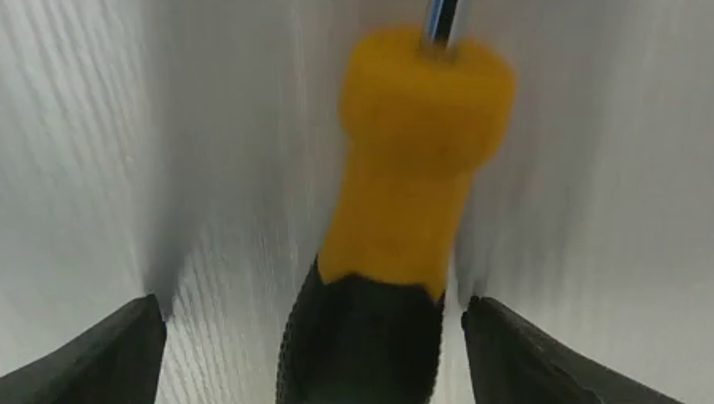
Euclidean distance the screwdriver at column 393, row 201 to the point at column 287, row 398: 5.0 cm
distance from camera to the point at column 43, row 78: 12.1 cm
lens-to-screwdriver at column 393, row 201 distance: 11.7 cm
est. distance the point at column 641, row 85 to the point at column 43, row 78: 10.8 cm
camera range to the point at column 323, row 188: 13.8 cm
